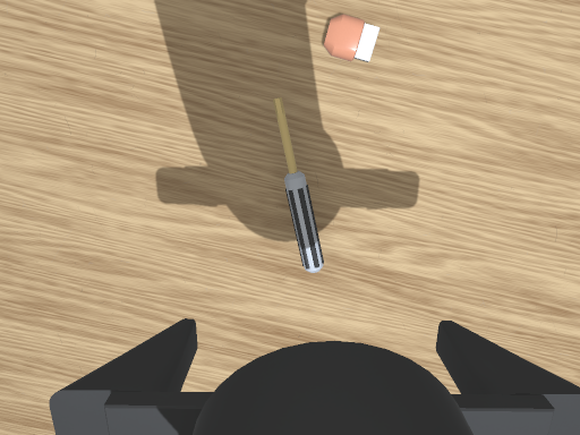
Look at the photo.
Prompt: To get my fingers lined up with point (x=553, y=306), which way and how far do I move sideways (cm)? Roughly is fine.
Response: Right 18 cm

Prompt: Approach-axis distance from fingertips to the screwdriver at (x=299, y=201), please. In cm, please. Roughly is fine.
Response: ~12 cm

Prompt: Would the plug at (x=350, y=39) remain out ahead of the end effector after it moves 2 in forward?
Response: Yes

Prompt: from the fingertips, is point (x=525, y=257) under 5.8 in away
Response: No

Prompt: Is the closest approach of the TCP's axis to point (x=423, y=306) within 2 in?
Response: No

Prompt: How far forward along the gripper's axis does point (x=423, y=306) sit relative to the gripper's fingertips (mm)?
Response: ~134 mm

